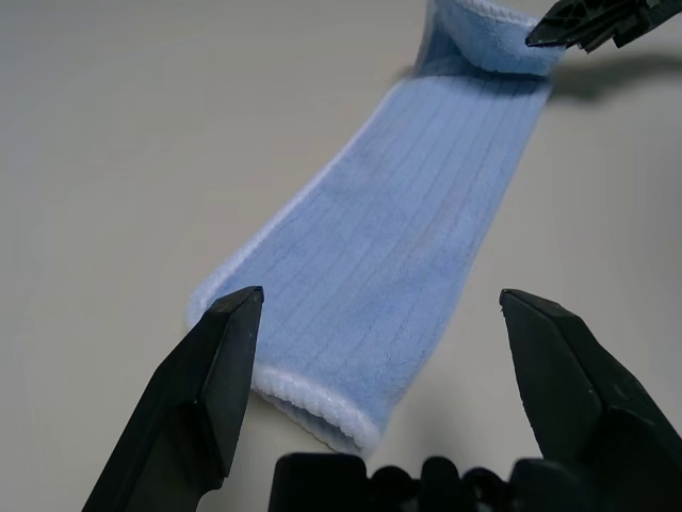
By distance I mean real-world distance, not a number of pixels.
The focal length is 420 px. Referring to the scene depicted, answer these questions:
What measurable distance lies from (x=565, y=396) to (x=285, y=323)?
0.393 ft

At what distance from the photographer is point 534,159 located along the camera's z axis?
26.7 centimetres

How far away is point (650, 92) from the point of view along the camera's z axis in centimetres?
32.6

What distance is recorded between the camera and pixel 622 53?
1.213 feet

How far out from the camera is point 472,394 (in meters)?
0.165

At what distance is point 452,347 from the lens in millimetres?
178

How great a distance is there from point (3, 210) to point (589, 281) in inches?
12.46

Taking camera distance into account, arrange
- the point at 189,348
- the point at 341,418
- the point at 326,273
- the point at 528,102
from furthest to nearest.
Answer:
the point at 528,102 → the point at 326,273 → the point at 341,418 → the point at 189,348

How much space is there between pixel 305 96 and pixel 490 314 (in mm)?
221

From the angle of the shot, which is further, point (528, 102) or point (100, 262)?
point (528, 102)

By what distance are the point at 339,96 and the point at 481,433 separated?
257 millimetres

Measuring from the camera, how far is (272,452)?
152mm

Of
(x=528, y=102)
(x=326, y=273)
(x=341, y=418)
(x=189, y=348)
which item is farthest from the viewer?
(x=528, y=102)

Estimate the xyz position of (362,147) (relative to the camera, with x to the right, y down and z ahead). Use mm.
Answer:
(14, -72, 270)

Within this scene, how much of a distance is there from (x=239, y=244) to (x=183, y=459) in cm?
15.3

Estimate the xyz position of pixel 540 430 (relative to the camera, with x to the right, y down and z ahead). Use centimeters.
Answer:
(4.5, 3.8, 9.4)

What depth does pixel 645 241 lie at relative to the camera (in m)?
0.218

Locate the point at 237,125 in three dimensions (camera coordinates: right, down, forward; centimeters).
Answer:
(-7.3, -9.4, 29.4)

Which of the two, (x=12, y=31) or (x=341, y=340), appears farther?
(x=12, y=31)

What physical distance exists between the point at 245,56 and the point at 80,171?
18.7 centimetres

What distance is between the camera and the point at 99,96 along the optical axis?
0.326m

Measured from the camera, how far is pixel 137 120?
30.1cm

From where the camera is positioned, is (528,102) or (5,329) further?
(528,102)
